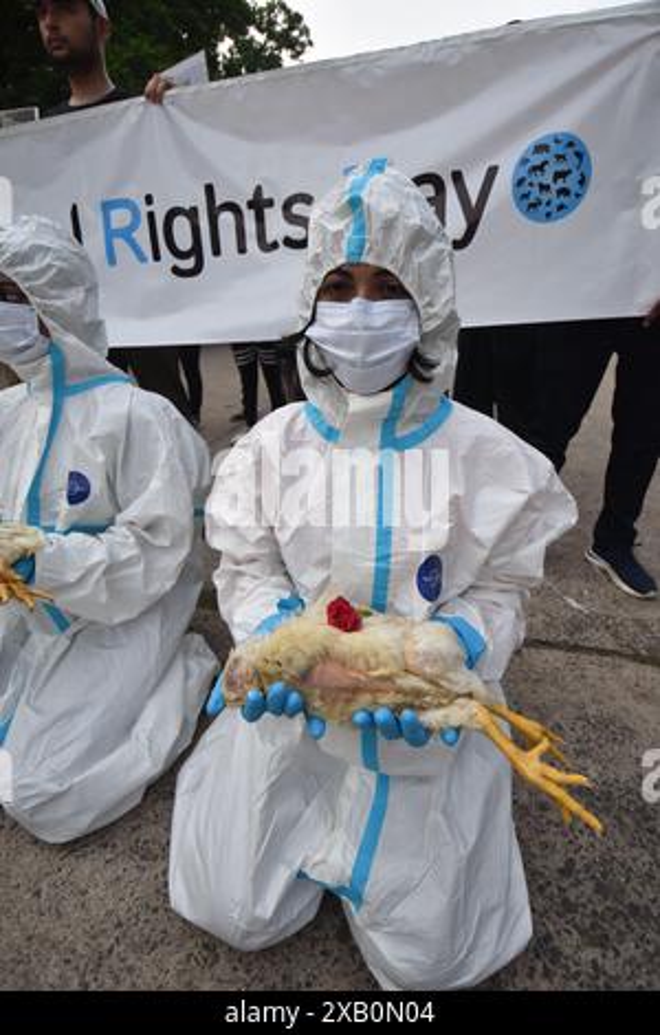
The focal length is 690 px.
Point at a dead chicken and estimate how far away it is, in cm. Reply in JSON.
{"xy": [399, 685], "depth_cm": 71.0}
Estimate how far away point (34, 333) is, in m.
1.10
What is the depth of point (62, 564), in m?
1.03
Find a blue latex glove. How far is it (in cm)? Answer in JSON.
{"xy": [269, 705], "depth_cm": 75.8}
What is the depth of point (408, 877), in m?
0.86
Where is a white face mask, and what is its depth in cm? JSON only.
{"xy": [366, 340], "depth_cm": 83.3}
